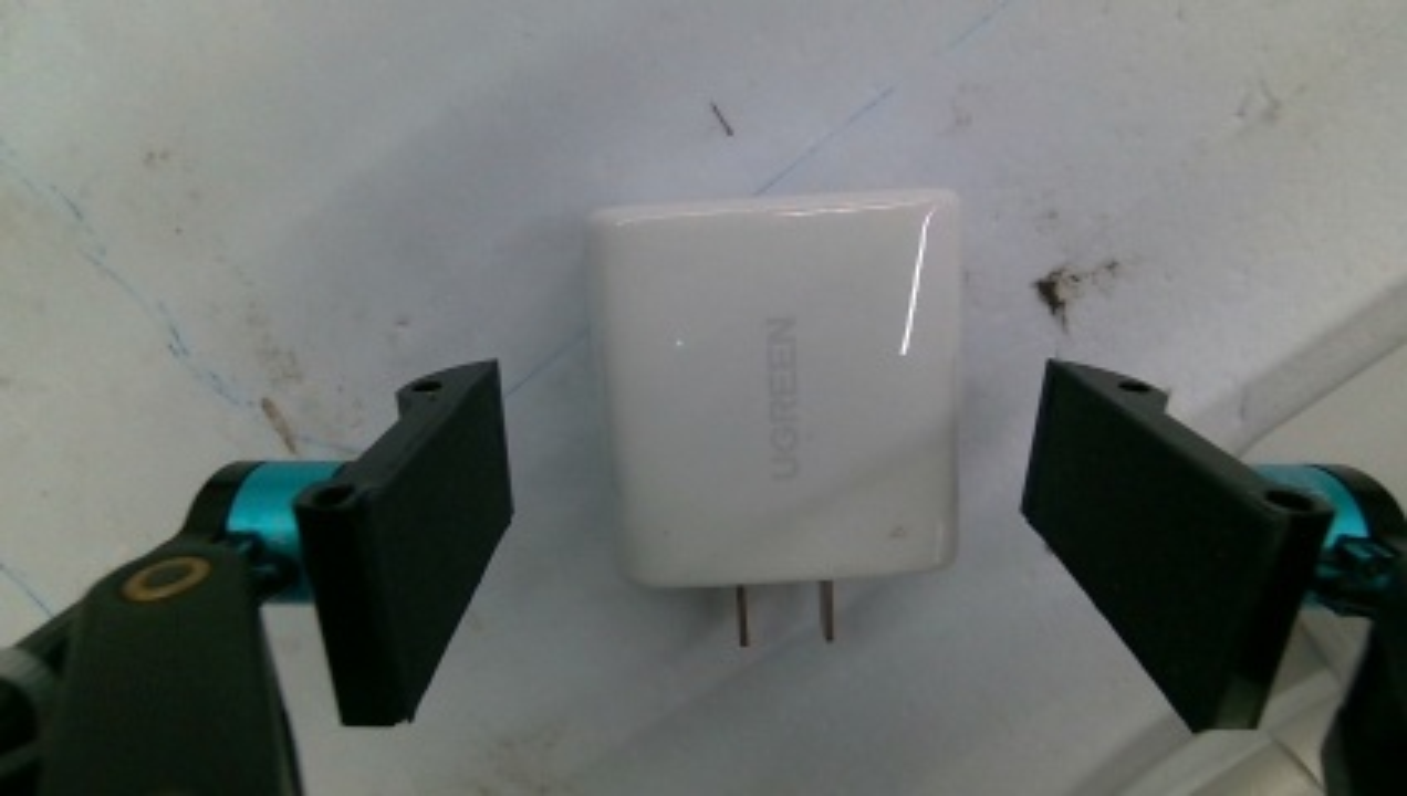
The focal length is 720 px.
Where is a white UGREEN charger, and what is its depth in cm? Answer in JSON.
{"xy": [774, 303], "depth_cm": 8.5}
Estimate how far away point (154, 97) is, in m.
0.11
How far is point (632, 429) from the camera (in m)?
0.09
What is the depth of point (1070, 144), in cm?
10.8
